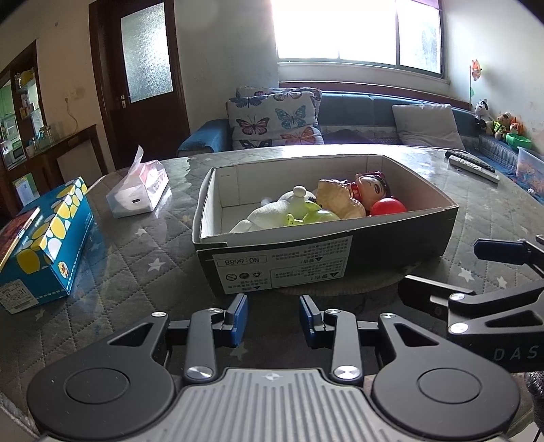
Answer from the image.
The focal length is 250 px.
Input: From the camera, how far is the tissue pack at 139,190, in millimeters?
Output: 380
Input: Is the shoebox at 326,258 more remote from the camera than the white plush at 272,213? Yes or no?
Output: No
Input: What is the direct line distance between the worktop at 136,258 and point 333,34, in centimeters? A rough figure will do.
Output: 286
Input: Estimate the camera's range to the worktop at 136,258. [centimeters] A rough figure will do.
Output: 31
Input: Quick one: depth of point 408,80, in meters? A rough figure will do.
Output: 2.07
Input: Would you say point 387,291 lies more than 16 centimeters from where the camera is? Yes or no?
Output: Yes
